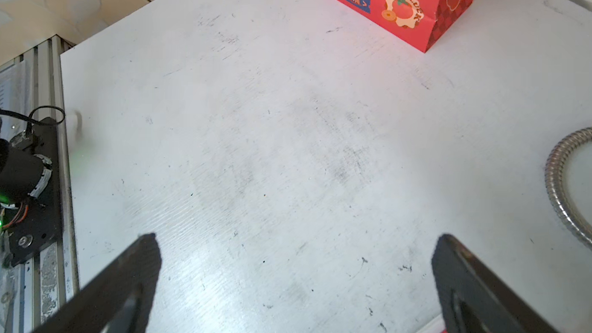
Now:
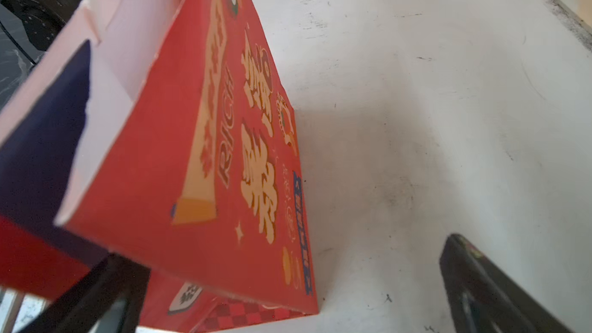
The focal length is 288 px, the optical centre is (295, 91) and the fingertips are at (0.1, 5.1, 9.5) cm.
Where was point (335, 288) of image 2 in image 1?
[319, 276]
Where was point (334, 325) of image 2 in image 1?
[328, 307]
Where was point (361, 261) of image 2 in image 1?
[333, 241]
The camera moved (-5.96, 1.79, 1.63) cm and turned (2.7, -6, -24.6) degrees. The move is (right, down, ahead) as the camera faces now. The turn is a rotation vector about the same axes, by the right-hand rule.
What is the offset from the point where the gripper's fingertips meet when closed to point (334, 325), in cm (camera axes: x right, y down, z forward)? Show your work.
Same point in image 1: (328, 307)
Lens distortion: small, but non-square pixels can throw off triangulation
Depth ≈ 24.4 cm
Right of the camera ≈ 3.3 cm
Down from the camera ≈ 18.6 cm
Offset = (right, down, depth) - fingertips = (3.3, 18.6, 24.4) - (0.1, 5.1, 9.5) = (3.2, 13.5, 14.9) cm
Is that point where the fingertips would close? no
